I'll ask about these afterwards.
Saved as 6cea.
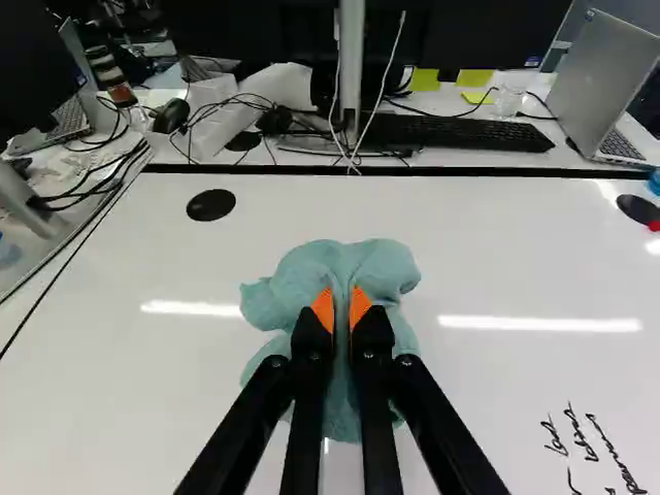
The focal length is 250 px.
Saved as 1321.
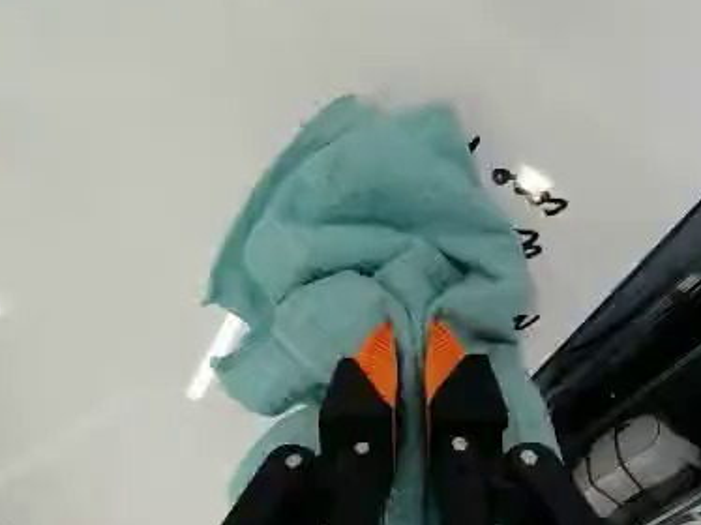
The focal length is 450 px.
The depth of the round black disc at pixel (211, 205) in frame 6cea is 18 inches.
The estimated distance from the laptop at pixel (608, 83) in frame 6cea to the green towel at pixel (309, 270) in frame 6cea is 29 inches.
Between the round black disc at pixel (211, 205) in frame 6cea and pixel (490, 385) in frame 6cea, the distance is 20 inches.
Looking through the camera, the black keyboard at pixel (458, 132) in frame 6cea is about 22 inches away.
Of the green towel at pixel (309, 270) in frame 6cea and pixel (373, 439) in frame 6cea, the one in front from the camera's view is pixel (373, 439) in frame 6cea.
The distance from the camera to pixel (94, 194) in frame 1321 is 14 inches.
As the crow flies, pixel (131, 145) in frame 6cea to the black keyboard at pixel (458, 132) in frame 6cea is 33 inches.
